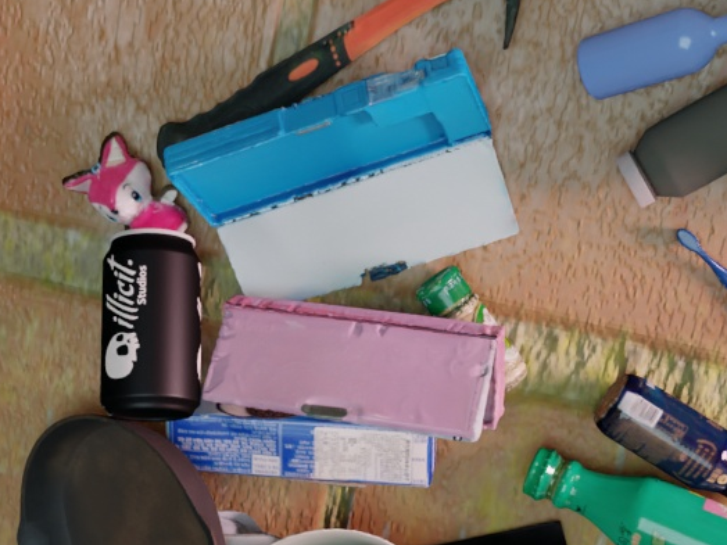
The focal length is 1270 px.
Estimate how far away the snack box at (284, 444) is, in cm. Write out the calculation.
Edges: (166, 432), (433, 462)
Actual size ~ 22.7 cm
Size in pixels = sqrt((433 - 166)**2 + (462 - 432)**2) = 269 px
Distance from the camera = focal length * actual size / size in pixels = 1270 * 22.7 / 269 = 107.2 cm
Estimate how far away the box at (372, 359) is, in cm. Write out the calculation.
Edges: (214, 347), (504, 385)
Actual size ~ 23.2 cm
Size in pixels = sqrt((504 - 214)**2 + (385 - 347)**2) = 292 px
Distance from the camera = focal length * actual size / size in pixels = 1270 * 23.2 / 292 = 100.9 cm
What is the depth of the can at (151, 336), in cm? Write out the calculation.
Edges: (151, 228), (151, 421)
Actual size ~ 15.7 cm
Size in pixels = 421 - 228 = 193 px
Distance from the camera = focal length * actual size / size in pixels = 1270 * 15.7 / 193 = 103.3 cm
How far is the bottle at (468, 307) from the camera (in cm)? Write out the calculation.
Edges: (433, 275), (515, 386)
Actual size ~ 11.3 cm
Size in pixels = sqrt((515 - 433)**2 + (386 - 275)**2) = 138 px
Distance from the camera = focal length * actual size / size in pixels = 1270 * 11.3 / 138 = 104.0 cm
